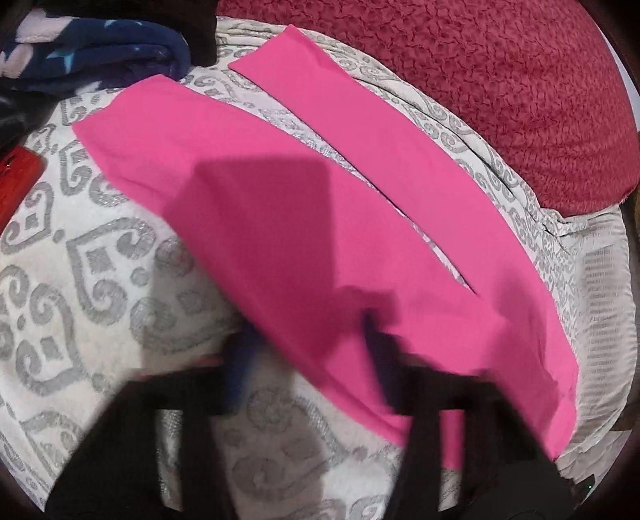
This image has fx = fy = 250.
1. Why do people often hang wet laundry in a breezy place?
Moving air carries moisture away, which helps the laundry dry faster.
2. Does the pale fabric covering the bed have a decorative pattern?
Yes, it has a grey scroll pattern.
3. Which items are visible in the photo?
Pink garment, patterned bedspread, textured red fabric, blue fabric with stars, small red object, black gripper
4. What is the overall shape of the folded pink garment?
A narrow V shape
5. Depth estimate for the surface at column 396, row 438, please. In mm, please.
It's 104 mm away.
